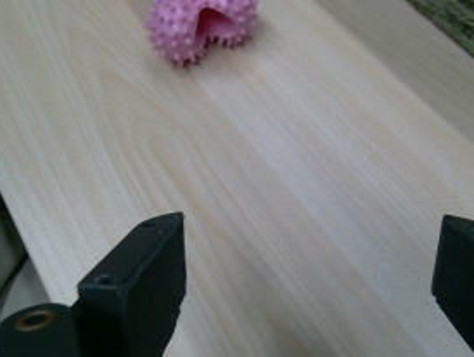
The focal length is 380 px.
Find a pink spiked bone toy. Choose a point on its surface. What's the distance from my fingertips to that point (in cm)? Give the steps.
Where the fingertips would meet: pixel (302, 229), depth ≈ 11.2 cm
Pink spiked bone toy: pixel (187, 23), depth ≈ 17.8 cm
Ahead = object depth - fingertip depth = 17.8 - 11.2 = 6.6 cm
Right of the fingertips ≈ -4.9 cm
Down from the fingertips ≈ -9.4 cm
Distance = √(ahead² + right² + down²) = √(6.6² + (-4.9)² + (-9.4)²) = 12.5 cm
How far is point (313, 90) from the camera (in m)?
0.191
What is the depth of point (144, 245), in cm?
7.9
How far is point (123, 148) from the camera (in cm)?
18.0
